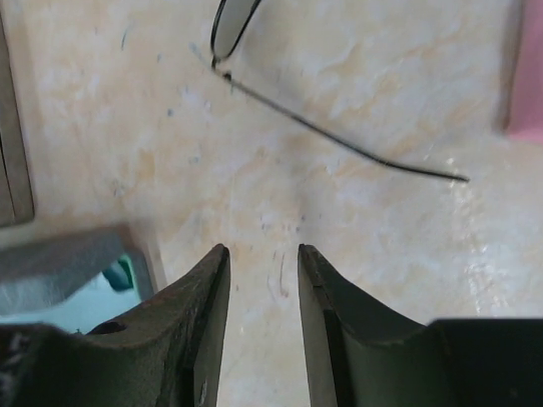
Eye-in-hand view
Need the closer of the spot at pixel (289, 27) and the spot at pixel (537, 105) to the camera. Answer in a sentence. That's the spot at pixel (537, 105).
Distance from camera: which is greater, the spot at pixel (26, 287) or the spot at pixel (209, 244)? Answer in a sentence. The spot at pixel (209, 244) is the more distant one.
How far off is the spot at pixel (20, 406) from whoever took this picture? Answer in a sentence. It's roughly 30 mm from the lens.
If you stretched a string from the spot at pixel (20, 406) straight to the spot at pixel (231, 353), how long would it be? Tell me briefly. Best guess: 235 mm.
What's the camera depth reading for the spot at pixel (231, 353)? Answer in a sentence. It's roughly 251 mm from the lens.
